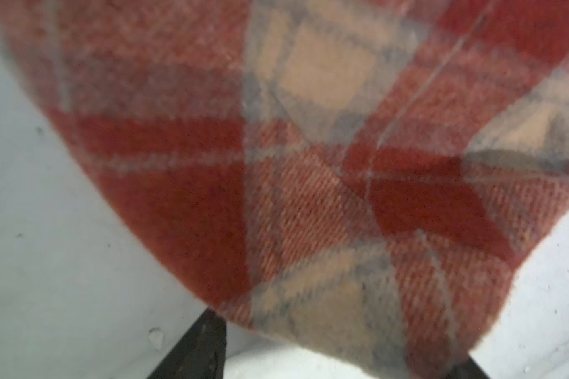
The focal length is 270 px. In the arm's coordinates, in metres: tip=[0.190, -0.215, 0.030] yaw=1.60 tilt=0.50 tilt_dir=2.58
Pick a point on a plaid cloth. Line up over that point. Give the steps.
Plaid cloth: at (309, 91)
Where the gripper would land: (295, 287)
Offset right in the picture ≈ -0.001 m
Offset up in the picture ≈ 0.071 m
Picture right, in the arm's axes = (cos(yaw), sin(yaw)) = (cos(1.60), sin(1.60)) = (-0.029, 1.000)
Picture up, in the arm's axes = (-sin(yaw), cos(yaw)) = (-1.000, -0.029)
Move = offset right × picture right + offset up × picture up = -0.001 × (-0.029, 1.000) + 0.071 × (-1.000, -0.029) = (-0.071, -0.003) m
Goal = tip + move = (0.190, -0.215) + (-0.071, -0.003) = (0.119, -0.218) m
Length of the move = √((-0.071)² + (-0.003)²) = 0.071 m
Lined up before moving (within 0.02 m)? 0.071 ≥ 0.02, so no
